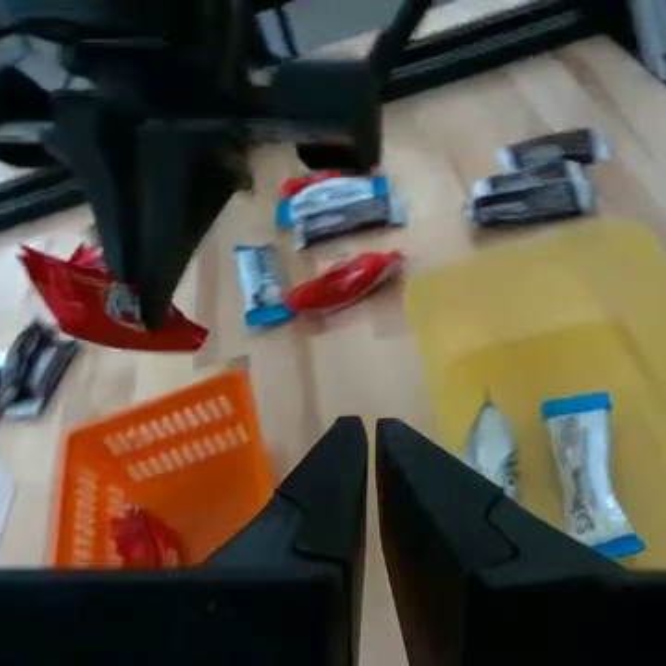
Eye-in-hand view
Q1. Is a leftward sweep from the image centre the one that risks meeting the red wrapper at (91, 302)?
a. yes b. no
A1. a. yes

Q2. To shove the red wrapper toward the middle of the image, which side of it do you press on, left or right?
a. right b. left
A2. b. left

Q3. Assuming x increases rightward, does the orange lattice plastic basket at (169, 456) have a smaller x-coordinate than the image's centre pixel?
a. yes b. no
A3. a. yes

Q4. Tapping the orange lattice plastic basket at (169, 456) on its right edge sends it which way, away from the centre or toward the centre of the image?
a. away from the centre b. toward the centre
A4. a. away from the centre

